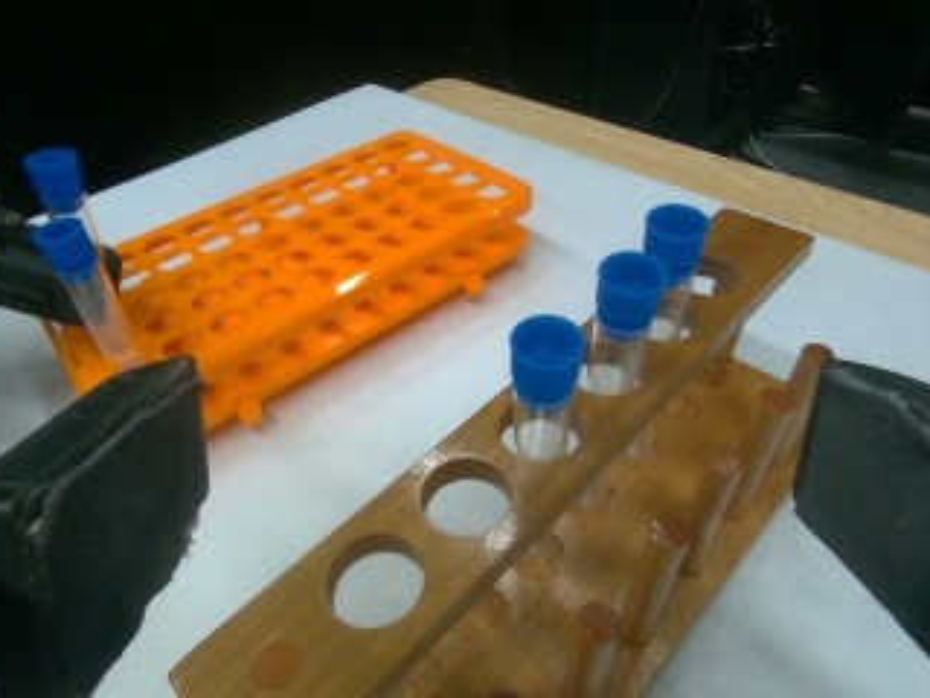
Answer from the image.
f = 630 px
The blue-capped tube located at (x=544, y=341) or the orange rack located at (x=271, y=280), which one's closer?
Going with the blue-capped tube.

